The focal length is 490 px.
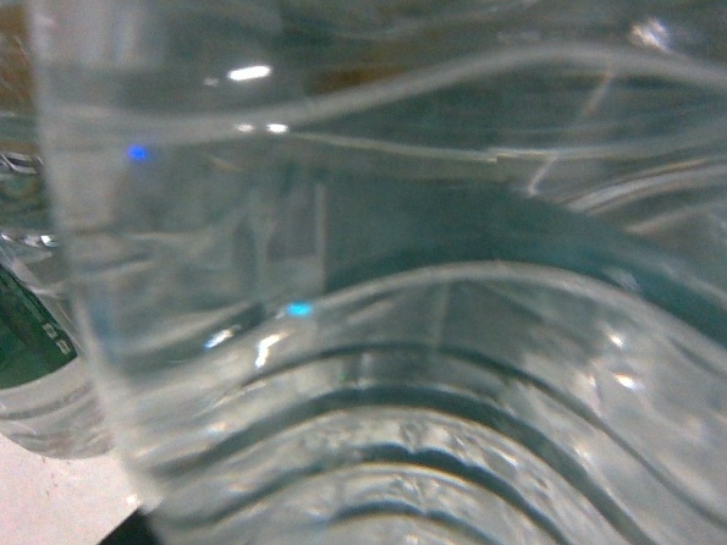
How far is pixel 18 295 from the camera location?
13.3 cm

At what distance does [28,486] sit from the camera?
192mm

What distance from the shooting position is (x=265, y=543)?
0.092 m

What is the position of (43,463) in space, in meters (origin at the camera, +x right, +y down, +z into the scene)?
(-0.133, 0.080, 0.198)

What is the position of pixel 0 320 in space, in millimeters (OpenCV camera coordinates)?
(-102, 14, 135)

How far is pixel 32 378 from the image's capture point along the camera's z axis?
153mm

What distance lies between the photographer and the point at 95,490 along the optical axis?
7.47 inches

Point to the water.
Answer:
(428, 348)

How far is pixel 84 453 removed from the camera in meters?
0.195

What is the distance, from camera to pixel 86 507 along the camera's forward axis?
0.185 meters

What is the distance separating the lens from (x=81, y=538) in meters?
0.177
